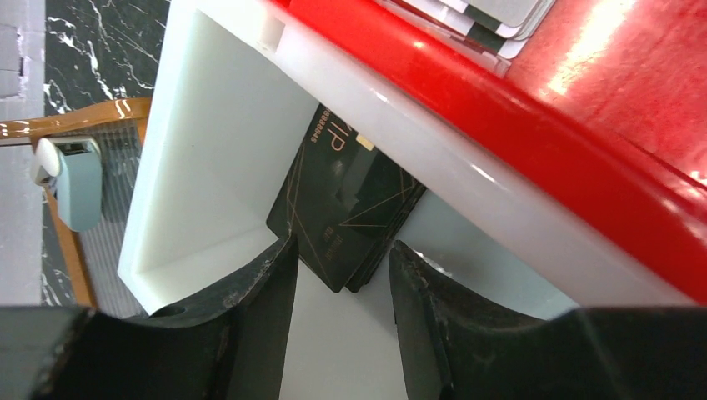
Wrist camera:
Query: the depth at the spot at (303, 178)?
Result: It's 16.8 centimeters away.
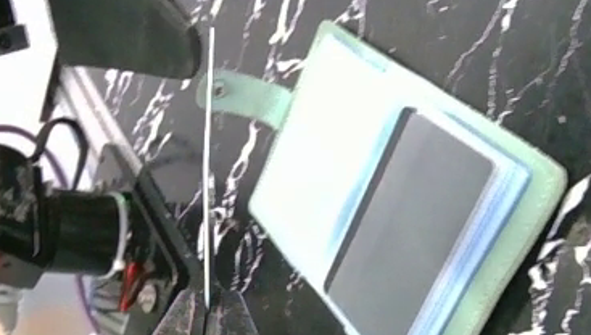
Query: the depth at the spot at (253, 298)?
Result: It's 36.4 centimeters away.
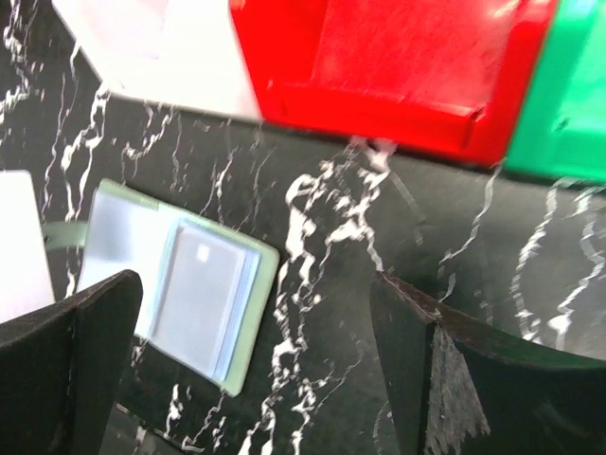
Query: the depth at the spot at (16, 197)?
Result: It's 19.5 centimeters away.
